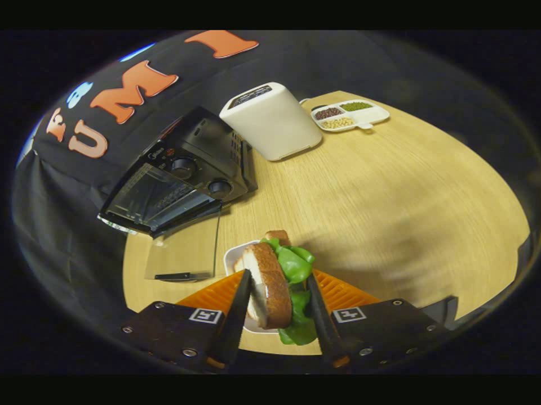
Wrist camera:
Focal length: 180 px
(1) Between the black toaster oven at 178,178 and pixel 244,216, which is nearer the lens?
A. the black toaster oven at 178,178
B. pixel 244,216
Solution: A
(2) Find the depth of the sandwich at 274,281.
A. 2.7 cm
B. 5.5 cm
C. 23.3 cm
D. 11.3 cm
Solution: D
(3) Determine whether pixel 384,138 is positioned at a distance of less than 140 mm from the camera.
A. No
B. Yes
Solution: A
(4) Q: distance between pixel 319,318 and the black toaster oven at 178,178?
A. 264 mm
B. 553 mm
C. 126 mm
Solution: A
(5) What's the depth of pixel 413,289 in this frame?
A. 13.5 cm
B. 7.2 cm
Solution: A
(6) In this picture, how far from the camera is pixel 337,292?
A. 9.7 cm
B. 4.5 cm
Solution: A
